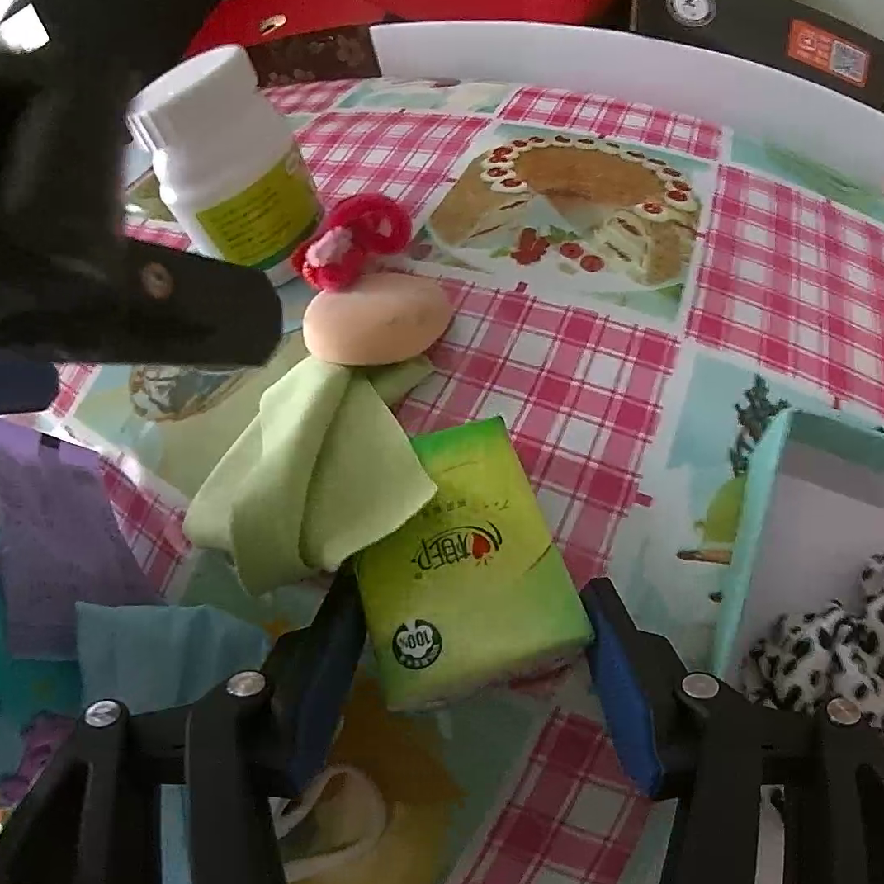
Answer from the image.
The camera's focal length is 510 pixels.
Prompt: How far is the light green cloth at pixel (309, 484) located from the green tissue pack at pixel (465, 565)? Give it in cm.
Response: Approximately 4.2 cm.

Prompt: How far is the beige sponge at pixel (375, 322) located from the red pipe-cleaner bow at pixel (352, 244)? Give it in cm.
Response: Approximately 3.6 cm.

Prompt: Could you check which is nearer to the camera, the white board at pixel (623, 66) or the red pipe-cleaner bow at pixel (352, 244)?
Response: The red pipe-cleaner bow is nearer the lens.

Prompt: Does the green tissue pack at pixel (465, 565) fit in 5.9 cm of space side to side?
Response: Yes

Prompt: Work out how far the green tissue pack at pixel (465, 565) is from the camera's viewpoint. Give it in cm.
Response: The green tissue pack at pixel (465, 565) sits about 11.1 cm away.

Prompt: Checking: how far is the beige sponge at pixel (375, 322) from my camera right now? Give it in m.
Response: 0.153 m or so.

